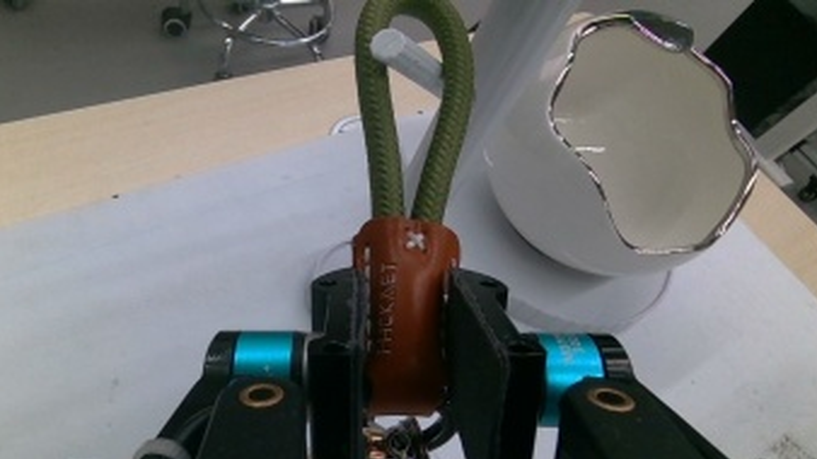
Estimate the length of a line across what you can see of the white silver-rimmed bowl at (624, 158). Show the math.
Actual span ≈ 13.0 cm
Opposite edges: (556, 259), (697, 53)
Apparent span = √((697 − 556)² + (259 − 53)²) = 250 px
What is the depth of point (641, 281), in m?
0.311
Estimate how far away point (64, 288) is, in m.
0.232
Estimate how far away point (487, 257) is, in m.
0.287
